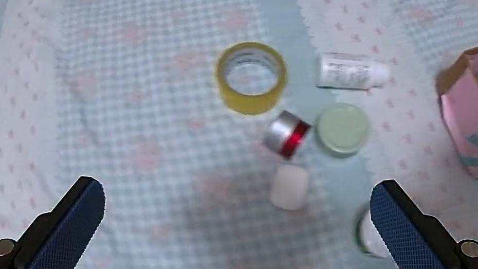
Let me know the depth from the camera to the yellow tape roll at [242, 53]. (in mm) 456
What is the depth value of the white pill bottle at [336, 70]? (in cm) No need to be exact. 42
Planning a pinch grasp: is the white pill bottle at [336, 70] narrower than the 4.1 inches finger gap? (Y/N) Y.
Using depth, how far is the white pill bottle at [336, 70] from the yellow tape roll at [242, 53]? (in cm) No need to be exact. 14
